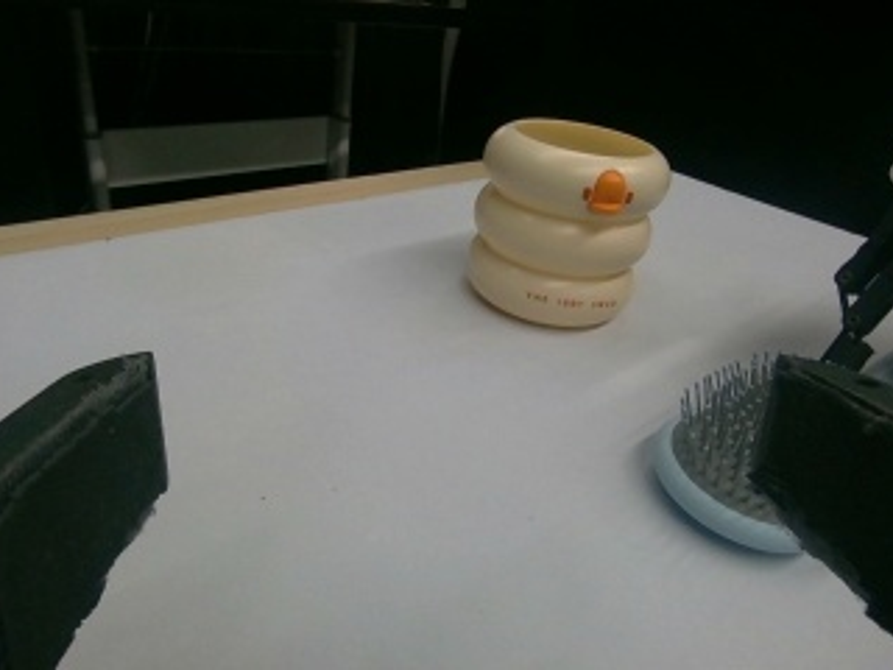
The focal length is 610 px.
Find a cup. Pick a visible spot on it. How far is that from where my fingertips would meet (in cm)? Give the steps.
Where the fingertips would meet: at (456, 375), depth ≈ 11.4 cm
Cup: at (567, 221), depth ≈ 31.7 cm
Ahead = object depth − fingertip depth = 31.7 − 11.4 = 20.3 cm
Right of the fingertips ≈ 7.6 cm
Down from the fingertips ≈ -6.7 cm
Straight-line distance = √(ahead² + right² + down²) = √(20.3² + 7.6² + (-6.7)²) = 22.7 cm
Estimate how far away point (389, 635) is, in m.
0.184
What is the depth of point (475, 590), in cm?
20.1
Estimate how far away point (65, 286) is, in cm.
33.5
